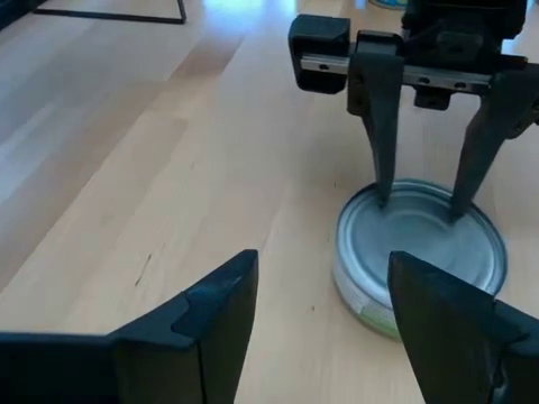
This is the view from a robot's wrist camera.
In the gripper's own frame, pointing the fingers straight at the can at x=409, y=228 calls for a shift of 6.5 cm to the right and 3.1 cm down.
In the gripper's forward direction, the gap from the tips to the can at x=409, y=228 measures 10.2 cm.
